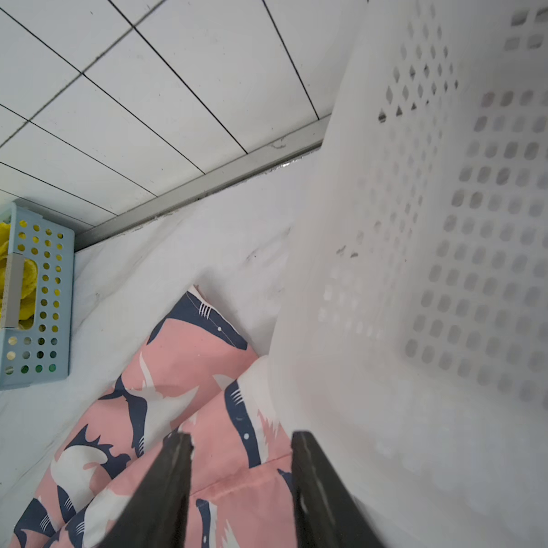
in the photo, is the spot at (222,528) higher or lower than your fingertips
Lower.
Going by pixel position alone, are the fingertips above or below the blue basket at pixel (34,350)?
Below.
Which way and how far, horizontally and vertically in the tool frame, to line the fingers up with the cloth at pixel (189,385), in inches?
2.1 in to the left; 5.2 in down.
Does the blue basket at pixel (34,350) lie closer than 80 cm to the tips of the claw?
Yes.
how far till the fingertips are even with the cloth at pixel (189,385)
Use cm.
15.5 cm.
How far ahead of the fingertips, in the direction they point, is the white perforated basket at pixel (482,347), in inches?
3.3 in.
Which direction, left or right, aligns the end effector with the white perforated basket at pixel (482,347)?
Right.
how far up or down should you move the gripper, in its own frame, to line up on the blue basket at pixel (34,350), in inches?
5.6 in down.
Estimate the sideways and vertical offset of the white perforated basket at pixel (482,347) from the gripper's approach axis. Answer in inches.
5.6 in to the right; 1.2 in down.
